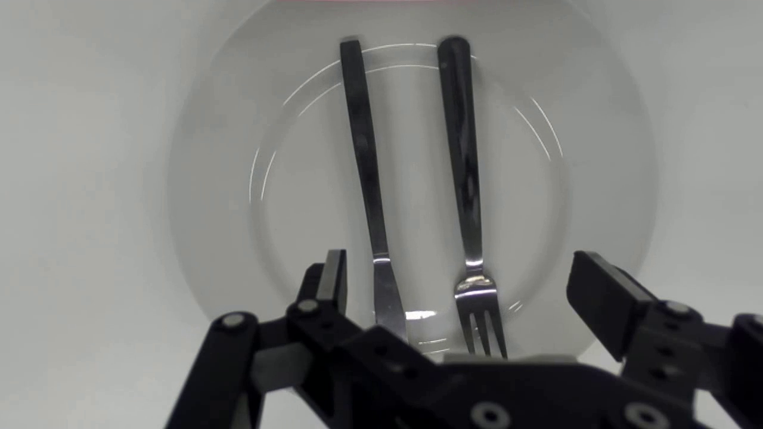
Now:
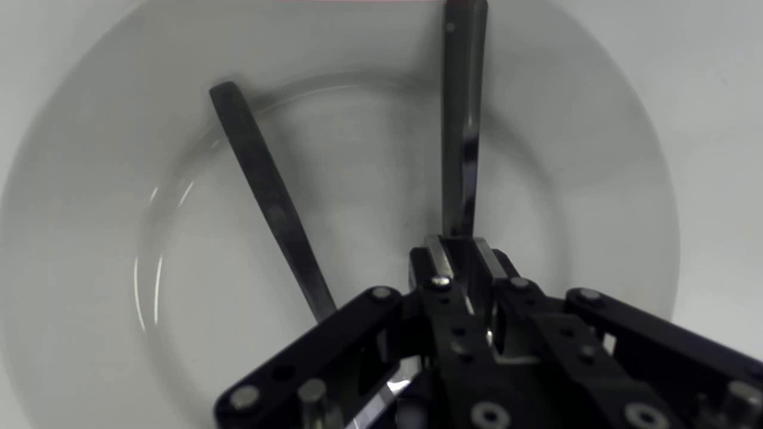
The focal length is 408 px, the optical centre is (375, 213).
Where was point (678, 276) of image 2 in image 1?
[673, 258]
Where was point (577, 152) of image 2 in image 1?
[600, 147]
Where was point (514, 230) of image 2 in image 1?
[540, 201]
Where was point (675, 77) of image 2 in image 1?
[701, 95]
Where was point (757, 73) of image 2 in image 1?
out of view
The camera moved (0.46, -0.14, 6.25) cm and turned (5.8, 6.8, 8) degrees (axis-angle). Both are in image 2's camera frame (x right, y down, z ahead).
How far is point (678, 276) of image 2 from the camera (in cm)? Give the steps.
In image 1: (673, 258)
Lens distortion: small
With the camera's turn undone = (673, 258) rotated by (-5.8, -6.8, -8) degrees = (613, 259)
Disparity in x = 613 - 678 = -65 px
Pixels from centre = 613 - 375 = 238 px
Depth = (focal length * move right - pixels from centre * move ahead) / disparity = (408 * 0.46 - 238 * 6.25) / (-65) = (187.68 - 1487.5) / (-65) = -1299.82 / (-65) = 20.0 cm
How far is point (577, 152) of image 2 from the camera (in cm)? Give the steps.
In image 1: (600, 147)
Lens distortion: small
With the camera's turn undone = (600, 147) rotated by (-5.8, -6.8, -8) degrees = (530, 166)
Disparity in x = 530 - 577 = -47 px
Pixels from centre = 530 - 375 = 155 px
Depth = (focal length * move right - pixels from centre * move ahead) / disparity = (408 * 0.46 - 155 * 6.25) / (-47) = (187.68 - 968.75) / (-47) = -781.07 / (-47) = 16.6 cm
